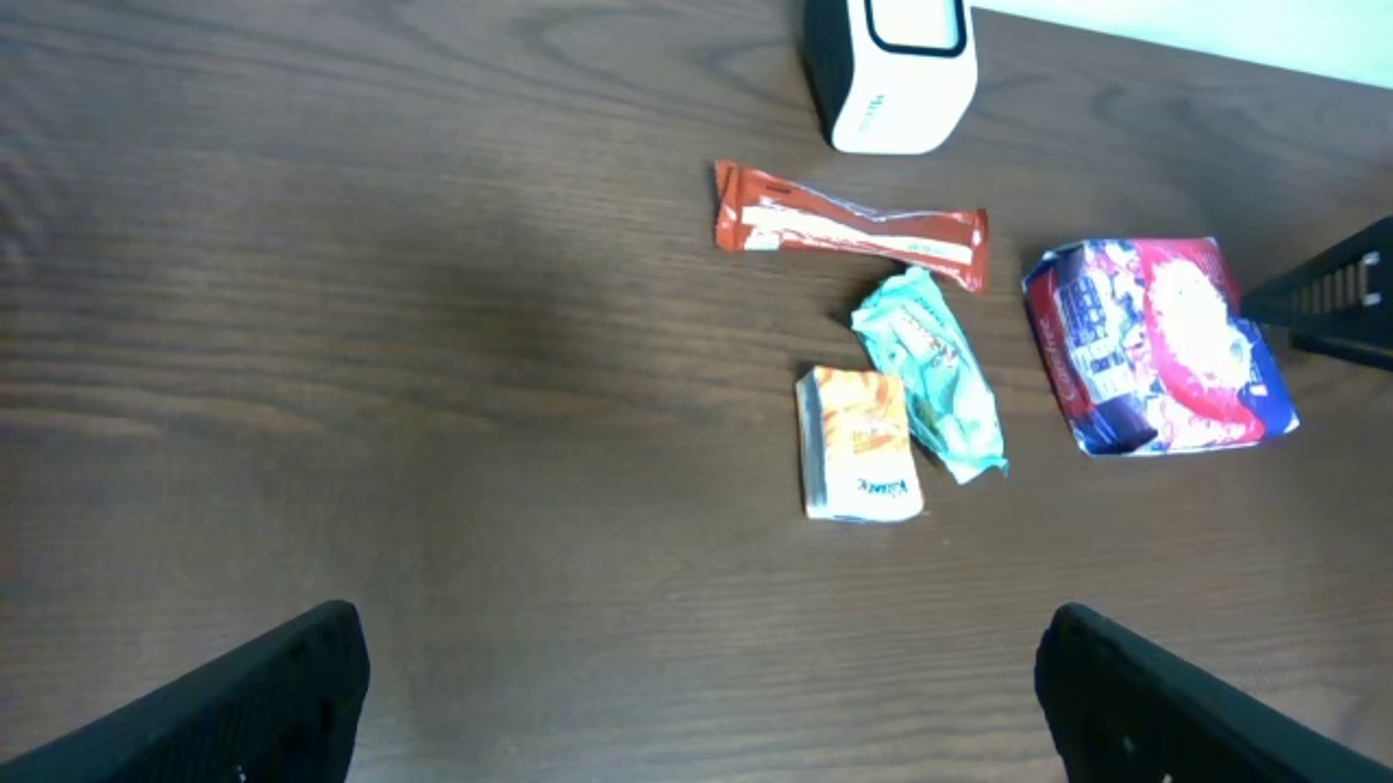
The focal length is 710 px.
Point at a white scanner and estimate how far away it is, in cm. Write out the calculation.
Position in the image: (886, 46)
Endpoints: (810, 77), (976, 77)
Size in pixels = 976 - 810 = 166 px
Actual size ≈ 10.1 cm
Distance = focal length · actual size / size in pixels = 710 · 10.1 / 166 = 43.2 cm
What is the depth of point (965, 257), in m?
0.421
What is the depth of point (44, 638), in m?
0.250
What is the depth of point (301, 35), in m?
0.373
